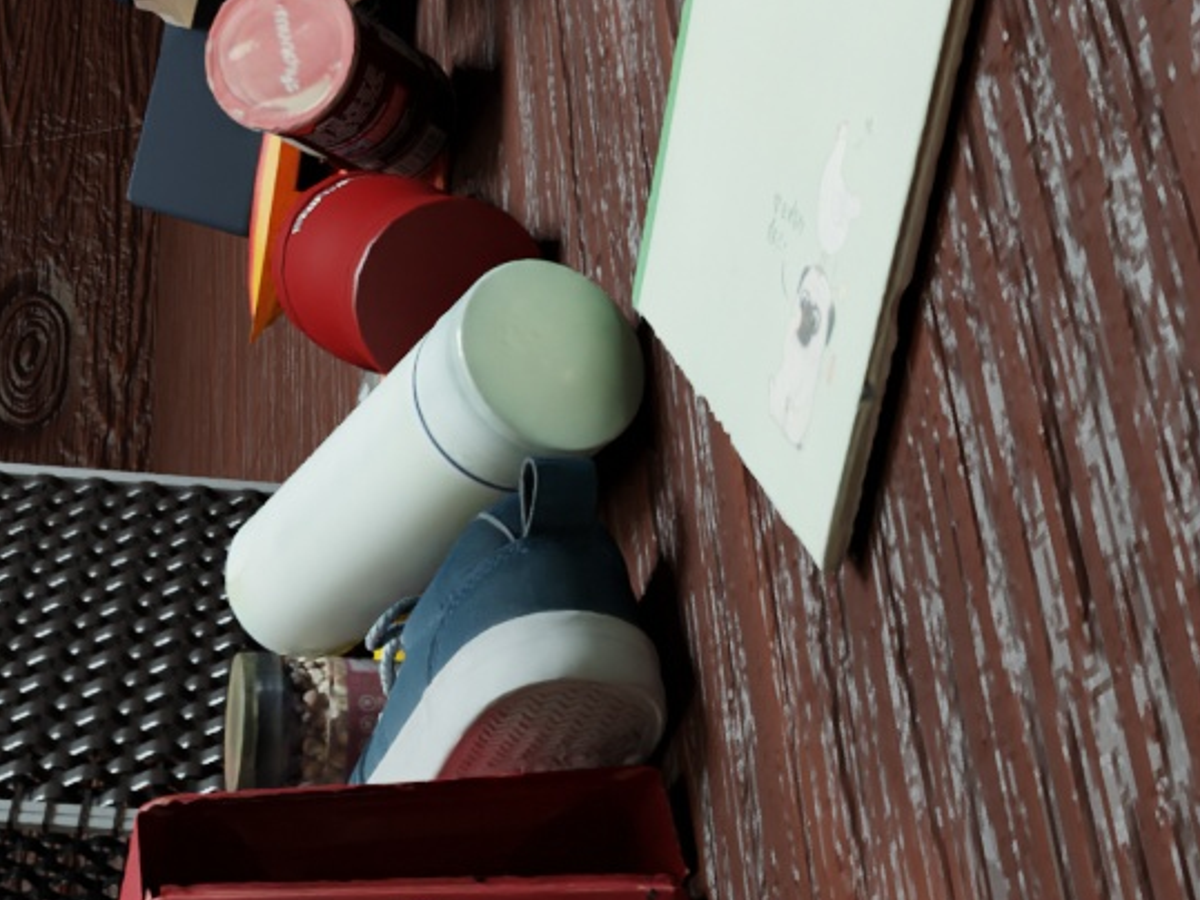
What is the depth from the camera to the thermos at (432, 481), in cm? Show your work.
Edge pixels: (608, 294), (258, 644)
Real size across the view ≈ 17.4 cm
Size in the image = √((608 - 258)² + (644 - 294)²) = 495 px
Focal length ≈ 2040 px
Depth = focal length × real size / size in the image = 2040 × 17.4 / 495 = 71.7 cm
